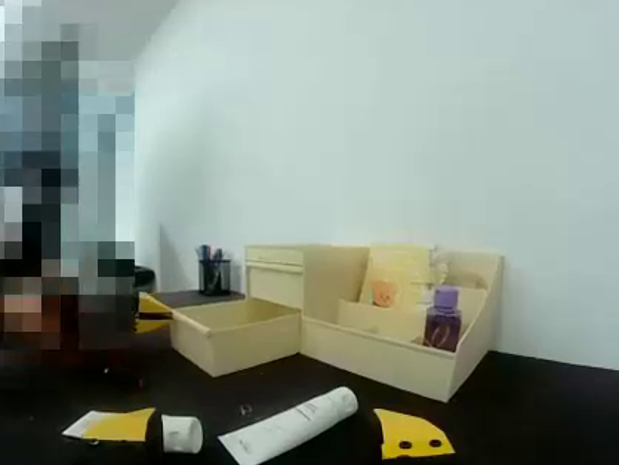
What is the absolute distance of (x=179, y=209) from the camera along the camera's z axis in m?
1.189

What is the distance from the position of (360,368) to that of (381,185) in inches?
13.35

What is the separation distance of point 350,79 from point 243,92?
0.410 m

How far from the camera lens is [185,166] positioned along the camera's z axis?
3.811ft

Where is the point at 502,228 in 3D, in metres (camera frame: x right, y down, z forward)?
(0.294, -0.015, 0.410)

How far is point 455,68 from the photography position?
0.452 metres

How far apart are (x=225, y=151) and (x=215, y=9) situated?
0.759 m

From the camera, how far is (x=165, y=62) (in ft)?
4.805

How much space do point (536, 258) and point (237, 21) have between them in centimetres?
113.9

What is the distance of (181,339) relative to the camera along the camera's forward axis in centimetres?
35.9

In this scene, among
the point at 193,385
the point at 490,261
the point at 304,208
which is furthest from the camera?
the point at 304,208

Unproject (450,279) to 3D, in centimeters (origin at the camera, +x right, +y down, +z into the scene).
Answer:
(20.9, 6.2, 42.3)

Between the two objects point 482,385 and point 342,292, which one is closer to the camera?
point 482,385

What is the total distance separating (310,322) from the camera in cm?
39.5

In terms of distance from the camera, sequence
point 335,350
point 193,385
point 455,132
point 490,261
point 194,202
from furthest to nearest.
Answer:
point 194,202
point 455,132
point 490,261
point 335,350
point 193,385

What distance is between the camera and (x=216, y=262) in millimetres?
834

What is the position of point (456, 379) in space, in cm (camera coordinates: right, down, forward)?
(16.2, 14.8, 27.9)

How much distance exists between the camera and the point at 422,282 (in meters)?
0.411

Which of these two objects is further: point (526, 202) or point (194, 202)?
point (194, 202)

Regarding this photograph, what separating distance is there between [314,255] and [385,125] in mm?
302

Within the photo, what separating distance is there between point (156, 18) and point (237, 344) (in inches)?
93.56

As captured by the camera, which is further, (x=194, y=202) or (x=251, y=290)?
(x=194, y=202)

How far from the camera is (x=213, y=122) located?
39.79 inches
